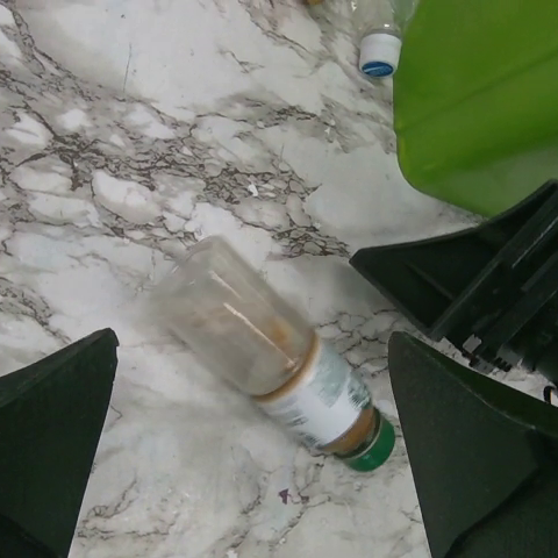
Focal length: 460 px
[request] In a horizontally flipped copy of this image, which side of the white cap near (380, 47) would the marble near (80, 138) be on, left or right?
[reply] right
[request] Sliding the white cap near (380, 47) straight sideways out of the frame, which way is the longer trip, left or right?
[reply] left
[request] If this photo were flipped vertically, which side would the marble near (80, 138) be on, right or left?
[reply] left
